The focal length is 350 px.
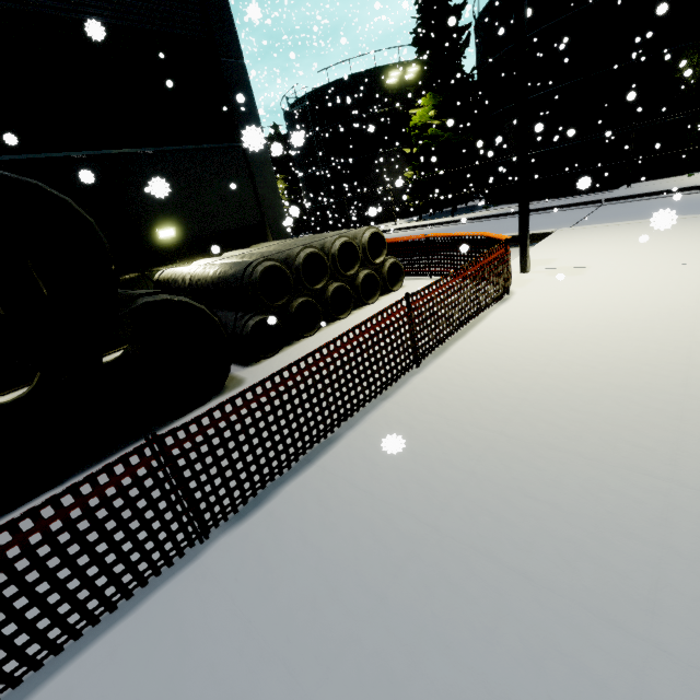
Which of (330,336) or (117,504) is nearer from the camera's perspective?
(117,504)

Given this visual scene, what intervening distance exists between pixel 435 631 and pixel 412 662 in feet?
0.66

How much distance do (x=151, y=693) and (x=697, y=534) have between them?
11.3 ft

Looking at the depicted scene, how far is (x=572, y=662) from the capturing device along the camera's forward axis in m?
1.78

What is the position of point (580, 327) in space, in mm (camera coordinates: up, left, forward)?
(328, -3371, 5125)

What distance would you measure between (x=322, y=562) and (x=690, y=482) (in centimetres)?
274

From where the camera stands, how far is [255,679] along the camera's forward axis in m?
2.00

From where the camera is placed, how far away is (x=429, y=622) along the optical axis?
2.07 m

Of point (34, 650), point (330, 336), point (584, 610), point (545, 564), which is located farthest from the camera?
point (330, 336)

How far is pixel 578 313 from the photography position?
5609 millimetres

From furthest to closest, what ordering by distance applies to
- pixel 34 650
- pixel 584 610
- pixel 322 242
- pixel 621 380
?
pixel 322 242
pixel 621 380
pixel 34 650
pixel 584 610

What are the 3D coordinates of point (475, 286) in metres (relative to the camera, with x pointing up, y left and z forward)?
(1.09, -2.14, 5.99)

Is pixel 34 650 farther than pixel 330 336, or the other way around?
pixel 330 336

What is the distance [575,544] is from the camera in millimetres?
2311

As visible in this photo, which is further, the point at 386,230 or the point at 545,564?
the point at 386,230

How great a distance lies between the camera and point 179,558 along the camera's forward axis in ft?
9.40

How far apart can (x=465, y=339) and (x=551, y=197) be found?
22691 mm

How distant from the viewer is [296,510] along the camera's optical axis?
3080 millimetres

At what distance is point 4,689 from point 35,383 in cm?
791

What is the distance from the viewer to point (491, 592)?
2.15m

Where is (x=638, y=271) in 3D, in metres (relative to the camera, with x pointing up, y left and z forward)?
(1.51, -5.57, 6.77)

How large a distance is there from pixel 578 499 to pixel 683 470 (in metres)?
0.83

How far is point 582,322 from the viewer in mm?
5277
